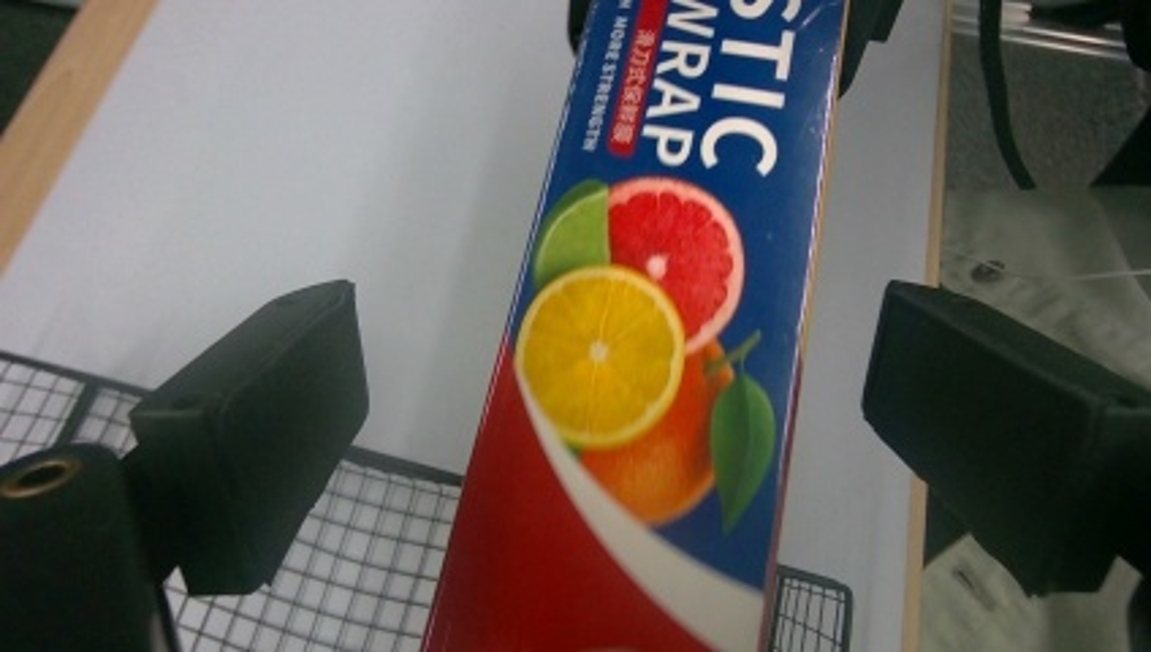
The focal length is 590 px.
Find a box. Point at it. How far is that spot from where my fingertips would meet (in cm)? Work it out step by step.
Where the fingertips would meet: pixel (601, 300), depth ≈ 10.8 cm
Box: pixel (617, 533), depth ≈ 8.0 cm
Ahead = object depth − fingertip depth = 8.0 − 10.8 = -2.8 cm
Right of the fingertips ≈ 0.1 cm
Down from the fingertips ≈ 3.3 cm
Total distance = √(ahead² + right² + down²) = √((-2.8)² + 0.1² + 3.3²) = 4.3 cm
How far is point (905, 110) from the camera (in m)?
0.348
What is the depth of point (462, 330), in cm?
31.4
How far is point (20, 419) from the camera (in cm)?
30.6
